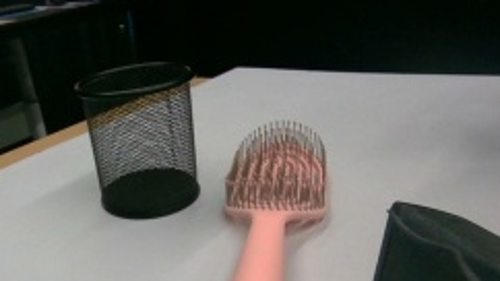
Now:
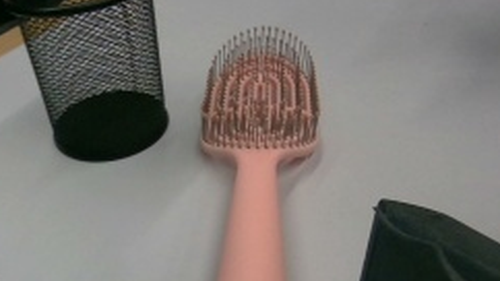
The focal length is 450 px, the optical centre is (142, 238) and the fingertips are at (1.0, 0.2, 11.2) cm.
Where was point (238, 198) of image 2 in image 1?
[249, 244]
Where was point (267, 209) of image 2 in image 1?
[273, 251]
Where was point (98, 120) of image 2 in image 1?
[140, 187]
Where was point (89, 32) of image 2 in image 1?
[140, 117]
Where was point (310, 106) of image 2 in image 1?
[321, 181]
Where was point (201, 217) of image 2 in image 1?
[219, 263]
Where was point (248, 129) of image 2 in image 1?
[265, 195]
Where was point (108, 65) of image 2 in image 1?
[152, 143]
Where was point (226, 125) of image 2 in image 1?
[246, 192]
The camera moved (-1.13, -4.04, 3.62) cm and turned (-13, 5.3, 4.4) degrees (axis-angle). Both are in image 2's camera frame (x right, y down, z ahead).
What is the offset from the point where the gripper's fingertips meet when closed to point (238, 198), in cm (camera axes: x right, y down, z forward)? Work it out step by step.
Match in image 1: (249, 244)
Lens distortion: small
Corrected for the turn = (249, 244) rotated by (13, -5.3, -4.4) degrees = (204, 134)
Disparity in y = 134 - 198 = -64 px
Pixels from centre = 134 - 238 = -104 px
Depth = (focal length * move down - pixels from centre * move ahead) / disparity = (450 * (-4.04) - (-104) * 3.62) / (-64) = (-1818 - (-376.48)) / (-64) = -1441.52 / (-64) = 22.5 cm
Right of the camera = (x - centre x) * depth / focal length = (238 - 142) * 22.5 / 450 = 4.8 cm
Down from the camera = (y - centre y) * depth / focal length = (198 - 238) * 22.5 / 450 = -2.0 cm
From the fingertips = (right, down, depth) - fingertips = (4.8, -2.0, 22.5) - (1.0, 0.2, 11.2) = (3.8, -2.2, 11.3) cm
Would the fingertips close on that exact spot? no
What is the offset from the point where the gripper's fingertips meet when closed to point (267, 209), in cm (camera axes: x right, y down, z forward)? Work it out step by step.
Match in image 1: (273, 251)
Lens distortion: small
Corrected for the turn = (273, 251) rotated by (13, -5.3, -4.4) degrees = (228, 140)
Disparity in y = 140 - 209 = -69 px
Pixels from centre = 140 - 238 = -98 px
Depth = (focal length * move down - pixels from centre * move ahead) / disparity = (450 * (-4.04) - (-98) * 3.62) / (-69) = (-1818 - (-354.76)) / (-69) = -1463.24 / (-69) = 21.2 cm
Right of the camera = (x - centre x) * depth / focal length = (267 - 142) * 21.2 / 450 = 5.9 cm
Down from the camera = (y - centre y) * depth / focal length = (209 - 238) * 21.2 / 450 = -1.4 cm
From the fingertips = (right, down, depth) - fingertips = (5.9, -1.4, 21.2) - (1.0, 0.2, 11.2) = (4.9, -1.6, 10.0) cm
Would the fingertips close on that exact spot? no
